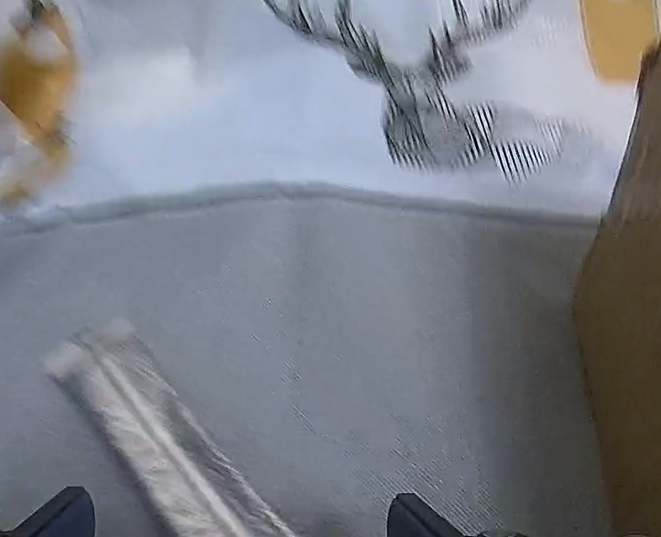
The point at (543, 144) sits 32 cm from the camera.
From the viewpoint of this photo, the point at (341, 418) is 22 cm away.
The depth offset of the point at (548, 55) relative to the point at (50, 371) is 14 cm.
The point at (171, 107) lies at a distance from the point at (383, 306) of about 20 cm.
For the point at (383, 306) versus the point at (532, 50), the deeper object is the point at (532, 50).
The real-world distance between the point at (532, 50) and the point at (341, 418) is approximately 29 cm.
The point at (171, 107) sits 37 cm from the camera.
